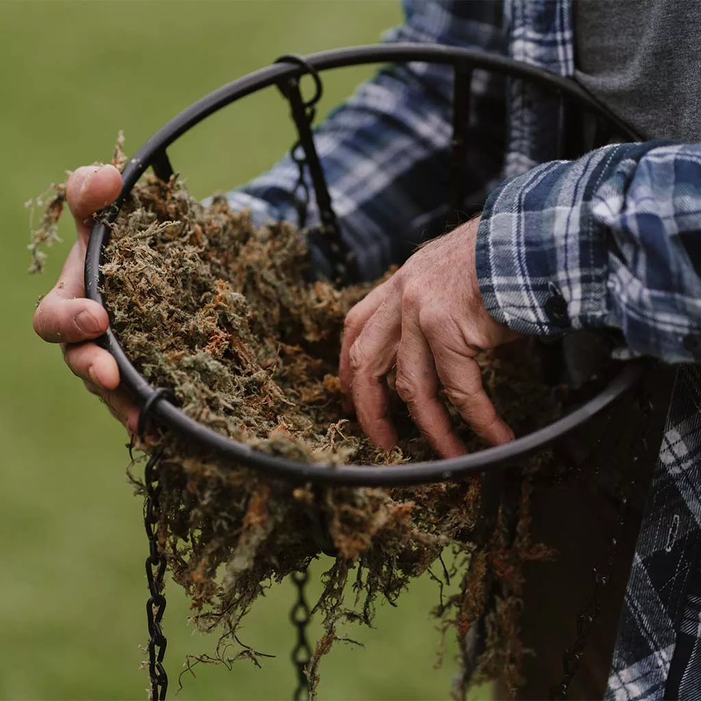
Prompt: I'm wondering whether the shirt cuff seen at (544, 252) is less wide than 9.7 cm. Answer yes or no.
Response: Yes.

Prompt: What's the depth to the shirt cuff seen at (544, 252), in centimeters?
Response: 66.6 cm.

